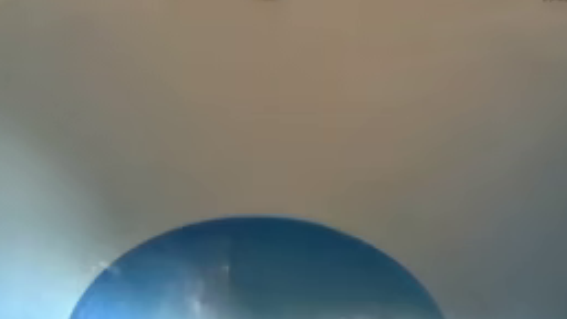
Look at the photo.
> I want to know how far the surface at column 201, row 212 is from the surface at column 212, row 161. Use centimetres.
Best guess: 0.6 centimetres.
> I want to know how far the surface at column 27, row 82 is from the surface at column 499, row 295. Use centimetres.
Best guess: 5.2 centimetres.
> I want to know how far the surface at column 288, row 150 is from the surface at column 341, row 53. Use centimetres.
Best guess: 1.0 centimetres.
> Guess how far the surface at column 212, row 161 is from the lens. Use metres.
I'd say 0.068 metres.
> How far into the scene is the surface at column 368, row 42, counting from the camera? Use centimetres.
About 6.4 centimetres from the camera.
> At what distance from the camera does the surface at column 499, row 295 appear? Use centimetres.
About 7.5 centimetres from the camera.
